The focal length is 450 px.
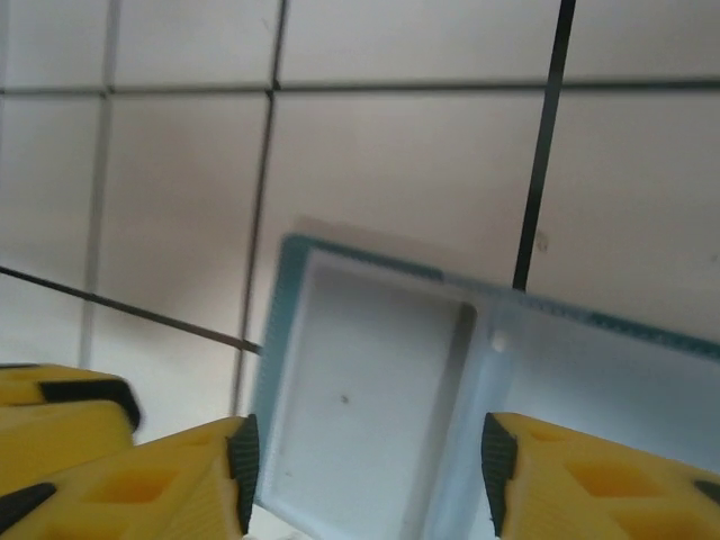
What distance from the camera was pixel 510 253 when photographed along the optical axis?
132mm

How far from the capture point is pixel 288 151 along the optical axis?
0.17 meters

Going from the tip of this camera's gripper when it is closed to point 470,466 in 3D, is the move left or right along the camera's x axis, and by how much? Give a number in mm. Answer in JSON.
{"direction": "right", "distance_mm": 33}

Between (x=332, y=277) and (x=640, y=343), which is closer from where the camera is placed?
(x=640, y=343)

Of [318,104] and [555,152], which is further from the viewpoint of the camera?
[318,104]

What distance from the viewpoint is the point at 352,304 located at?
15.5 centimetres

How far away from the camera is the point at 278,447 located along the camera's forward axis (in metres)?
0.17

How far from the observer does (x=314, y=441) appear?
0.537ft

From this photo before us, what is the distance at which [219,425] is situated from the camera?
0.275 feet

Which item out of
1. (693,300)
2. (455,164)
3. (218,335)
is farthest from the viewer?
(218,335)

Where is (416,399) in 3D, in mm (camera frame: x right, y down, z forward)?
(19, 41, 146)

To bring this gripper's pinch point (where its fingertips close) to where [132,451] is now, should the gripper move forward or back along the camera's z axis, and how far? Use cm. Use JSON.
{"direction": "back", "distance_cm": 1.9}

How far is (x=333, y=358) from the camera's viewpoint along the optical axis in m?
0.16

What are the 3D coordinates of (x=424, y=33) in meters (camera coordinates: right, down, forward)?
(0.021, -0.077, 0.142)

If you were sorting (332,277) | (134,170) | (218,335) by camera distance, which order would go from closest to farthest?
(332,277) < (218,335) < (134,170)

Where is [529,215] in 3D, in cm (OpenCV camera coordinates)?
(4.9, -1.7, 12.9)

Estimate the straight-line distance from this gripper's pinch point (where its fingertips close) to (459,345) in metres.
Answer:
0.06

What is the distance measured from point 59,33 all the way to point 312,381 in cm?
22.3

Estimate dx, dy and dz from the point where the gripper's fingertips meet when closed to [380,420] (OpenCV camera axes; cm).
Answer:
(0.5, 1.5, 5.9)

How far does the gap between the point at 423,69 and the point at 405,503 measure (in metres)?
0.14

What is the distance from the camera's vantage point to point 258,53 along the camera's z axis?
17.1cm

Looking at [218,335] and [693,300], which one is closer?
[693,300]

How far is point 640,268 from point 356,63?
11.0cm

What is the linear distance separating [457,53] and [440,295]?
7.6 cm

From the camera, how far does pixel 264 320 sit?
172 mm

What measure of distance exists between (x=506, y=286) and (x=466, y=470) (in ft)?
0.20

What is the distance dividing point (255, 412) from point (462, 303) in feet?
0.31
